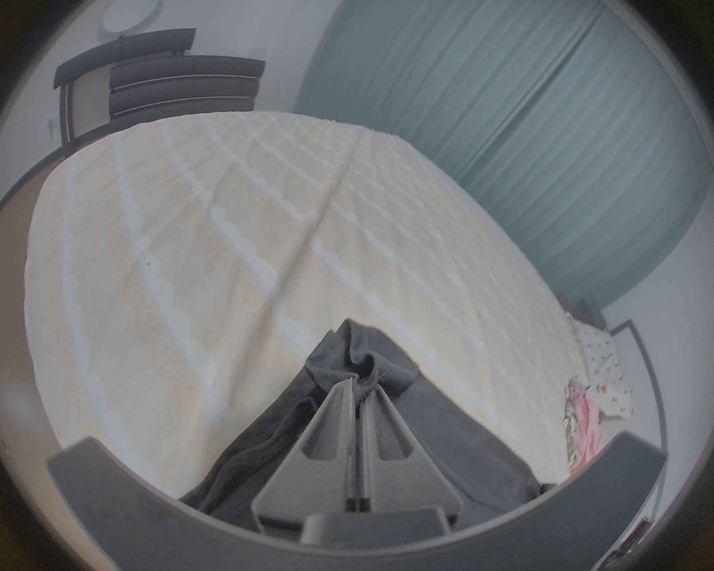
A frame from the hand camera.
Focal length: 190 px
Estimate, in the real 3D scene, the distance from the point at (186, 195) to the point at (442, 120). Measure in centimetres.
Approximately 156.0 cm
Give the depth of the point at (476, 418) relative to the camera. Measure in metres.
Approximately 0.166 m
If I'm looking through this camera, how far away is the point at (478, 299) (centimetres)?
Approximately 30.0 cm
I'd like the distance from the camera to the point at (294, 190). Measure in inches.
Approximately 9.2 in
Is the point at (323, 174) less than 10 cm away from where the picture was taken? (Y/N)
N
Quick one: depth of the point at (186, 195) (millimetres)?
Approximately 152 mm
